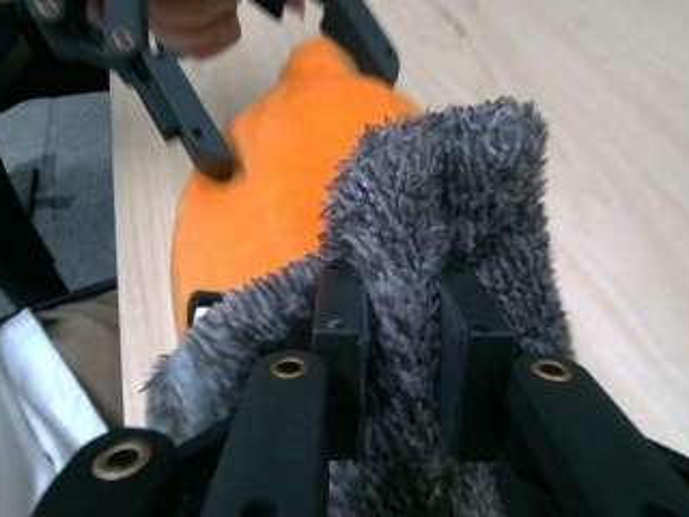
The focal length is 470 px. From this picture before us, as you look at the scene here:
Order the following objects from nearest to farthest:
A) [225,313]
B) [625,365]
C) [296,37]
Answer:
[225,313]
[625,365]
[296,37]

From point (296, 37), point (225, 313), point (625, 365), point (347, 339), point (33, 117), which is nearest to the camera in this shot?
point (347, 339)

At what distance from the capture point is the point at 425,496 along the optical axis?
0.076 metres

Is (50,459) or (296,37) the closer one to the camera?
(50,459)

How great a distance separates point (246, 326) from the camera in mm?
84

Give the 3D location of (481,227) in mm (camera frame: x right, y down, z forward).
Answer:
(25, -6, 84)

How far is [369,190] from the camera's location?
0.082 metres

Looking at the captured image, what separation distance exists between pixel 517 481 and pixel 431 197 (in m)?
0.046

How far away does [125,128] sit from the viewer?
32.7 cm

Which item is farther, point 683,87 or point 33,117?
point 33,117

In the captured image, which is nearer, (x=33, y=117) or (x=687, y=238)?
(x=687, y=238)

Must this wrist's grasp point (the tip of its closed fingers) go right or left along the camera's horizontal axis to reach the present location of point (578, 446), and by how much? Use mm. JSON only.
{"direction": "right", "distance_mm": 17}

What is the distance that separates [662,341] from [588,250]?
0.171ft

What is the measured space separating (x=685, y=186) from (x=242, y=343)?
0.861ft

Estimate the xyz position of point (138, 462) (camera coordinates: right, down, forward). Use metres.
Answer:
(-0.025, 0.024, 0.056)

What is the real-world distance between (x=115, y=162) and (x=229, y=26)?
0.481ft

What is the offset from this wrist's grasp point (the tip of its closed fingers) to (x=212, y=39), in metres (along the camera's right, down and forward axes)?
(-0.067, -0.102, 0.092)

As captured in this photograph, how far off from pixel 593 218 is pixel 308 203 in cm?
18.3

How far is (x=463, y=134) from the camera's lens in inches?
3.25

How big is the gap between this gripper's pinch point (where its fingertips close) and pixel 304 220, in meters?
0.025

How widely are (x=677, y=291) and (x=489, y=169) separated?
0.608 ft

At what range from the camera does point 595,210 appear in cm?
24.3

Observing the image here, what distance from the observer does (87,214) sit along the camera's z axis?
1.246m

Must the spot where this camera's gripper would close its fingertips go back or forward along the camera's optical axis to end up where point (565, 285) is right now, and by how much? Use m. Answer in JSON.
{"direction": "forward", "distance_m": 0.108}

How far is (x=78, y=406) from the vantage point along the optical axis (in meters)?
0.288

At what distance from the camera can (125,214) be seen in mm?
281

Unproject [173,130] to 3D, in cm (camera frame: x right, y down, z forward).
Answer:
(-5.0, -3.7, 13.6)
